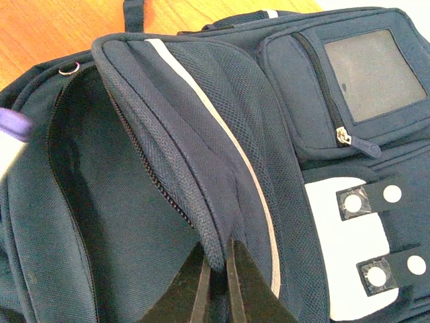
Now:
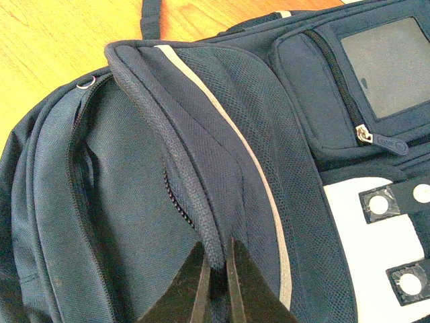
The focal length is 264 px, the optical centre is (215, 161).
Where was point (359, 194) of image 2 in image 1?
[336, 192]
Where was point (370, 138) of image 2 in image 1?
[349, 140]
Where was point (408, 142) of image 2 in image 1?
[380, 145]
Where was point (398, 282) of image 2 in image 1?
[366, 275]
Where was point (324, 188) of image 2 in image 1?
[306, 186]
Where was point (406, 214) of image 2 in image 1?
[376, 213]
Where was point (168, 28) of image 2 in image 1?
[152, 15]
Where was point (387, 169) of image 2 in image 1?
[362, 170]
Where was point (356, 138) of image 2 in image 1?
[336, 140]
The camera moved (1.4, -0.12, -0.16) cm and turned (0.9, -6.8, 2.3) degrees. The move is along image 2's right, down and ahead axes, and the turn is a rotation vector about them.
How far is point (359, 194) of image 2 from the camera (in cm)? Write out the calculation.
Match in image 1: (336, 192)
Lens distortion: small
Corrected for the turn = (336, 192) rotated by (-0.9, 6.8, -2.3) degrees = (378, 193)
Parallax in x = 378 - 359 = 19 px
Pixels from centre = 378 - 215 = 163 px
Depth = (focal length × move right - pixels from centre × move ahead) / parallax = (264 × 1.4 - 163 × (-0.16)) / 19 = (369.6 - (-26.08)) / 19 = 395.68 / 19 = 20.8 cm
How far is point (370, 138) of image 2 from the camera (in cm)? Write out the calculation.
Match in image 1: (349, 140)
Lens distortion: small
Corrected for the turn = (349, 140) rotated by (-0.9, 6.8, -2.3) degrees = (390, 136)
Parallax in x = 390 - 370 = 20 px
Pixels from centre = 390 - 215 = 175 px
Depth = (focal length × move right - pixels from centre × move ahead) / parallax = (264 × 1.4 - 175 × (-0.16)) / 20 = (369.6 - (-28)) / 20 = 397.6 / 20 = 19.9 cm
